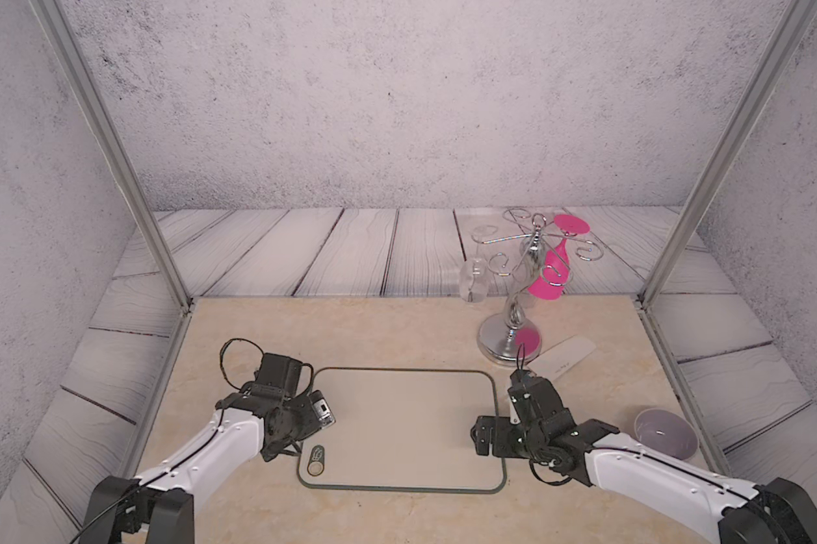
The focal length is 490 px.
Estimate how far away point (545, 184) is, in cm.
103.2
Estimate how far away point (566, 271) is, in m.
1.048
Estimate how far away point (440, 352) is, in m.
1.132
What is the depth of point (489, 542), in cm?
85.5
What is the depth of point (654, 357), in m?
1.121
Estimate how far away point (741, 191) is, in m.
0.945
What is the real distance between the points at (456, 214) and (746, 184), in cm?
55.3
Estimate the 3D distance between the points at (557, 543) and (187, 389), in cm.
80.2
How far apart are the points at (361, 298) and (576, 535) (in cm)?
71.5
